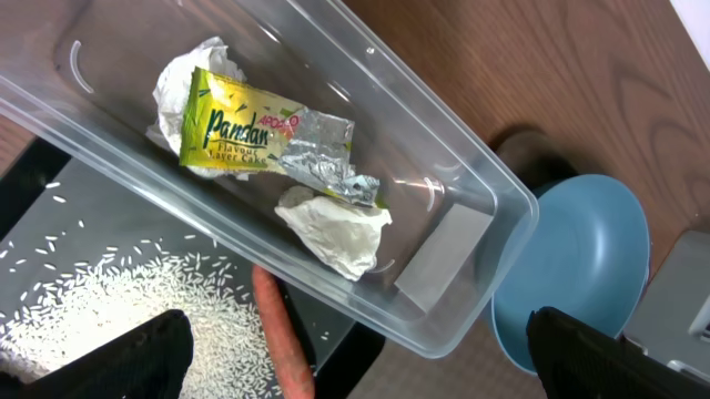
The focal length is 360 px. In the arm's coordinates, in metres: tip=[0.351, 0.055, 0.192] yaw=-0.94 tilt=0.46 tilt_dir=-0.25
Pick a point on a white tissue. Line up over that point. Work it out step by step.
White tissue: at (336, 226)
Where the gripper would land: (264, 203)
Gap right in the picture ≈ 0.046 m
Gap up in the picture ≈ -0.013 m
Picture right, in the arm's axes = (cos(yaw), sin(yaw)) = (cos(-0.94), sin(-0.94)) = (0.590, -0.808)
Picture up, in the arm's axes = (-sin(yaw), cos(yaw)) = (0.808, 0.590)
Move = gap right × picture right + gap up × picture up = 0.046 × (0.590, -0.808) + (-0.013) × (0.808, 0.590) = (0.017, -0.045) m
New position = tip + move = (0.351, 0.055) + (0.017, -0.045) = (0.368, 0.010) m
Distance to move = √(0.017² + (-0.045)²) = 0.048 m
Lined up before moving (within 0.02 m)? 0.048 ≥ 0.02, so no
